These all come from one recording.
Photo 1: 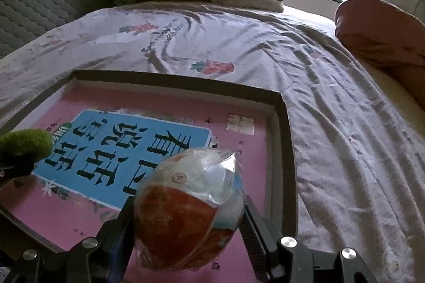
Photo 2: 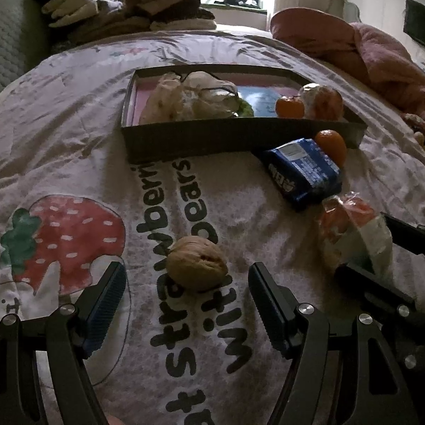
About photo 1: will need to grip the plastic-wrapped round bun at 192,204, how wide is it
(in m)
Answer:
I'd estimate 0.050m.
